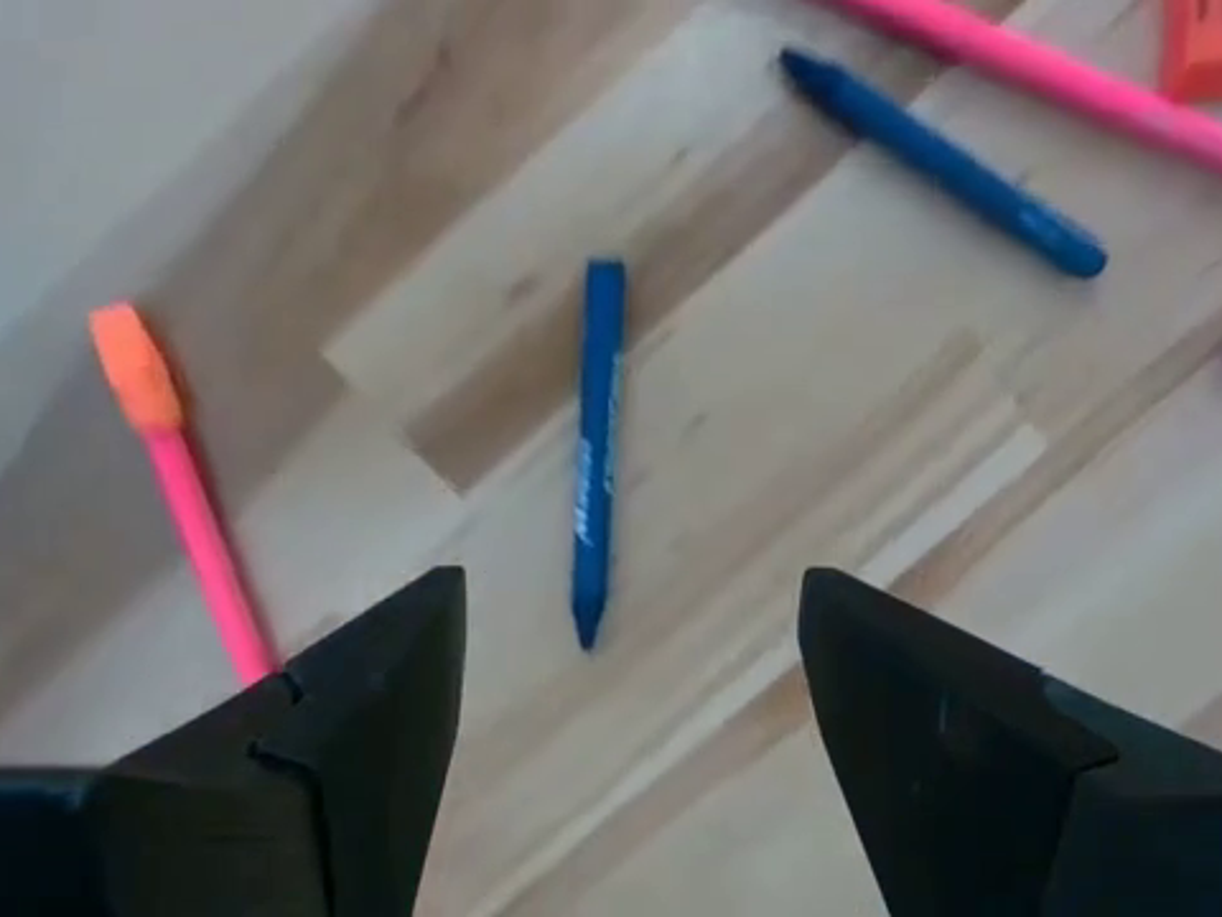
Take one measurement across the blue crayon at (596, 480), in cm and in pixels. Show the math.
True size ≈ 8.8 cm
Endpoints: (589, 650), (606, 261)
Size in the image = √((606 - 589)² + (650 - 261)²) = 389 px
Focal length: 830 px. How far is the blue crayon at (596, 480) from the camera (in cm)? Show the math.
Distance = focal length · true size / size in the image = 830 · 8.8 / 389 = 18.8 cm
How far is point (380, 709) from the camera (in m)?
0.07
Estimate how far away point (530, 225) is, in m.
0.17
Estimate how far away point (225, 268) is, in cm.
16.5
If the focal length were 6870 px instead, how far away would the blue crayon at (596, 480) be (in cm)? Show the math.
Distance = focal length · true size / size in the image = 6870 · 8.8 / 389 = 155.4 cm
